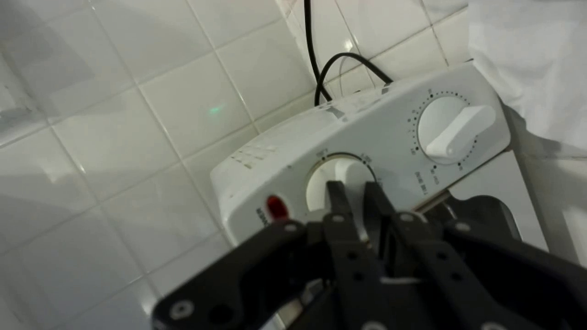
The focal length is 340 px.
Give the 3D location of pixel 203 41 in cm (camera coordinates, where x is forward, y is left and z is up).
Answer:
(46.9, 12.7, 17.3)

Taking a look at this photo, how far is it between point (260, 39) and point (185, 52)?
107mm

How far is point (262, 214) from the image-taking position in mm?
172

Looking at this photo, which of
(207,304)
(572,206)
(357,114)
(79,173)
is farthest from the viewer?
(79,173)

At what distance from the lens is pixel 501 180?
0.21 meters

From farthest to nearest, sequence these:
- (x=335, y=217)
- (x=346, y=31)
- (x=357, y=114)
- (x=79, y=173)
(x=79, y=173), (x=346, y=31), (x=357, y=114), (x=335, y=217)

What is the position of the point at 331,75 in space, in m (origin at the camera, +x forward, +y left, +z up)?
(0.454, -0.050, 0.122)

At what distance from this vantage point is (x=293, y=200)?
0.17m

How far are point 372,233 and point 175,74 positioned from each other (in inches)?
15.61

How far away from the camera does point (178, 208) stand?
462mm

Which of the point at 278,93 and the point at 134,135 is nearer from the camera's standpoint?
the point at 134,135

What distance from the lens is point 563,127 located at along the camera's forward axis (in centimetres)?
16.3

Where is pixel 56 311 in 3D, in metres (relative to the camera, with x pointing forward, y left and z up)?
(0.427, 0.302, -0.185)

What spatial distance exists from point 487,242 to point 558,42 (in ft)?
0.40

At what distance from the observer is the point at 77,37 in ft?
1.40

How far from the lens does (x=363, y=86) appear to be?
1.304 feet

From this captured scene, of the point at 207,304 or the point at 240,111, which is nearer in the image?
the point at 207,304

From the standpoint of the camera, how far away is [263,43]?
491mm

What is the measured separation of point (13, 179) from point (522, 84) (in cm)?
52.4

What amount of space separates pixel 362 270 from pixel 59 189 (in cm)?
45.8

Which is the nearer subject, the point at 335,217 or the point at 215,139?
the point at 335,217

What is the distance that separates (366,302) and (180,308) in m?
0.04

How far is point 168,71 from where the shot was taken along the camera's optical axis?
457 mm
